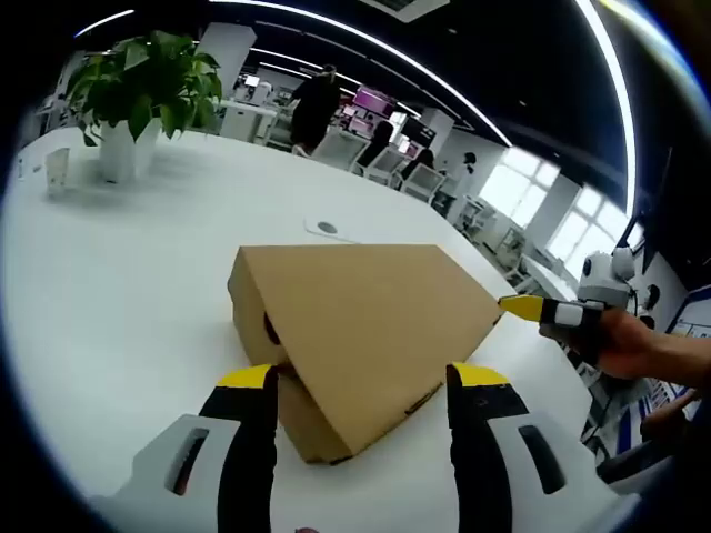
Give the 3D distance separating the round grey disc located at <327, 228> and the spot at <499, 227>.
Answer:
Around 508.1 centimeters.
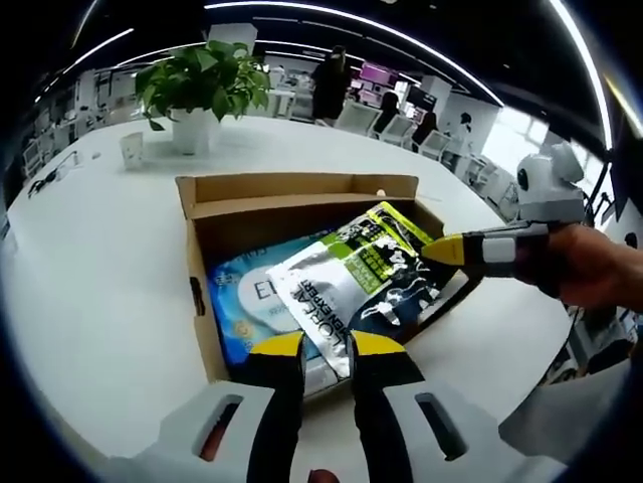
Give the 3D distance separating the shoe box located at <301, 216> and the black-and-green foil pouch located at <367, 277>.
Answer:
Around 8.8 centimeters.
